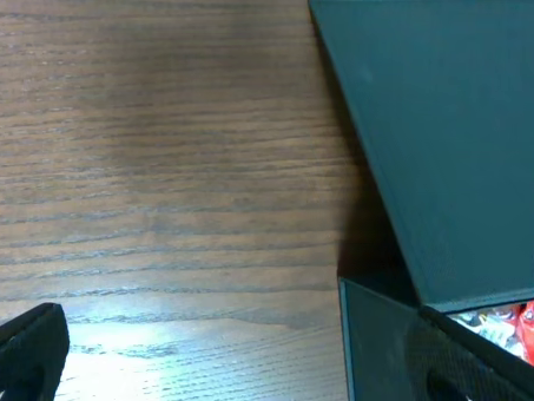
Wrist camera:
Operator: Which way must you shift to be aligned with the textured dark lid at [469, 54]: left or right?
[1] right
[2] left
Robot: 1
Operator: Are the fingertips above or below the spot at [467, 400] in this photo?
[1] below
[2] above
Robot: 2
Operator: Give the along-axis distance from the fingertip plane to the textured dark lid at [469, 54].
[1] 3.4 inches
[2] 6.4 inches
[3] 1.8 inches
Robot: 2
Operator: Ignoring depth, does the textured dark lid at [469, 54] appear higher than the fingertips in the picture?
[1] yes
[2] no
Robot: 1
